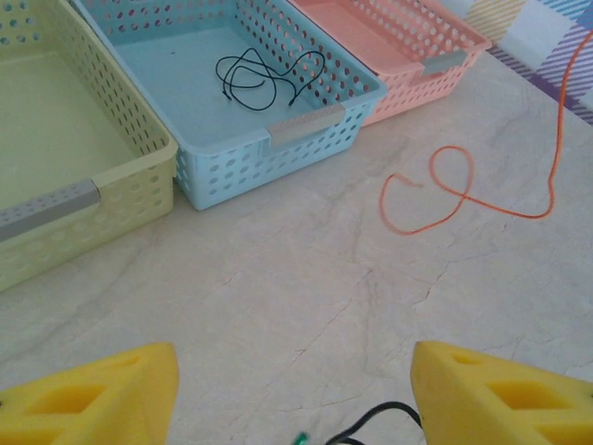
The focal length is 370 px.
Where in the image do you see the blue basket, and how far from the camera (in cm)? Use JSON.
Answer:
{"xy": [241, 153], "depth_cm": 28.8}

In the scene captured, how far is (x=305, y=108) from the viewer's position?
16.99 inches

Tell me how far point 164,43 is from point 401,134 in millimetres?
319

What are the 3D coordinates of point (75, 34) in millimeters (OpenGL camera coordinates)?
(-202, 177, -337)

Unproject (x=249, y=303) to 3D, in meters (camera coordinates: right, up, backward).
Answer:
(-0.032, -0.063, -0.285)

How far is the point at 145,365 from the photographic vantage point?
0.076 metres

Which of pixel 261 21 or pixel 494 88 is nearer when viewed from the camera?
pixel 261 21

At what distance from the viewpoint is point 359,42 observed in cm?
55.0

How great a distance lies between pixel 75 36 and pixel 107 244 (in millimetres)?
206

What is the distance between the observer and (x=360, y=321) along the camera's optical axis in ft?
0.964

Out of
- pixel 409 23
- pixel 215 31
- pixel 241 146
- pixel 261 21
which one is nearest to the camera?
pixel 241 146

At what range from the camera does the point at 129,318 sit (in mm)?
262

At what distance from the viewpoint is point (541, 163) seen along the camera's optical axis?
1.515ft

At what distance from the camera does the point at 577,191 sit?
44.3 cm

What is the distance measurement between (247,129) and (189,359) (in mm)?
243

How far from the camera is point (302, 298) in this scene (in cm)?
29.6

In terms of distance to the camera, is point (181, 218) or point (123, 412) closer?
point (123, 412)

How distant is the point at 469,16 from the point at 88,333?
0.813 metres
